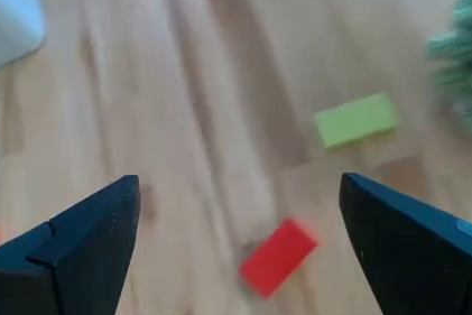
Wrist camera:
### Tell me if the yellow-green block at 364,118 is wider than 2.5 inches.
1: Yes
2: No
2: No

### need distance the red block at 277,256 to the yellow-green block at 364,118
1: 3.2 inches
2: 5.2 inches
2: 5.2 inches

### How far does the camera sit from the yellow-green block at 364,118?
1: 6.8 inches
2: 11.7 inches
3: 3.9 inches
2: 11.7 inches

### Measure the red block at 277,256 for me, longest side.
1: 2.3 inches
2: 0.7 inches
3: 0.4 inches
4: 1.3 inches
1: 2.3 inches

